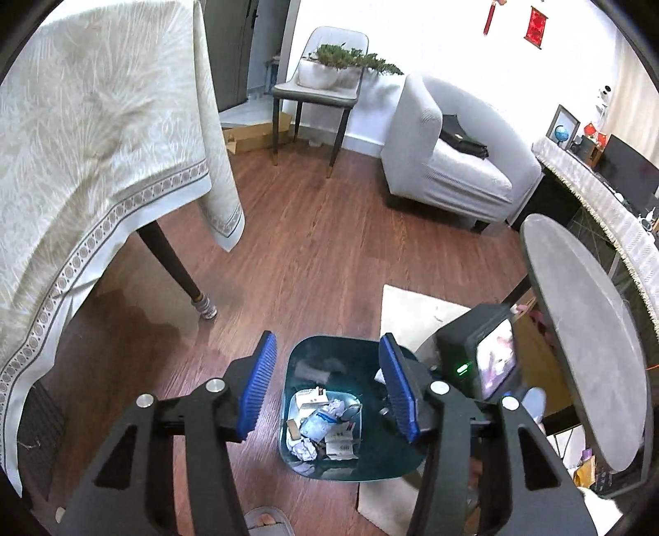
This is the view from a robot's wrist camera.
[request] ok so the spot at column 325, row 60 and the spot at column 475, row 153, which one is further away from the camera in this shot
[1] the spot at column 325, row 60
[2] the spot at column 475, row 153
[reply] 2
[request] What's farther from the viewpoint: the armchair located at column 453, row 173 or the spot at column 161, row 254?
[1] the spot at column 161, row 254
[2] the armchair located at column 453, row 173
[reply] 2
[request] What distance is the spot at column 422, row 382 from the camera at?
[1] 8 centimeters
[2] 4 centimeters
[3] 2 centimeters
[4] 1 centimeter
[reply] 1
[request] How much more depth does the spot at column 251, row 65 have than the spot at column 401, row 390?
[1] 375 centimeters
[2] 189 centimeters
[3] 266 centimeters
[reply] 2
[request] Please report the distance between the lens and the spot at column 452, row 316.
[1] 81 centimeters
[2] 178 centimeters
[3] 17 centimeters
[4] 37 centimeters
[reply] 1
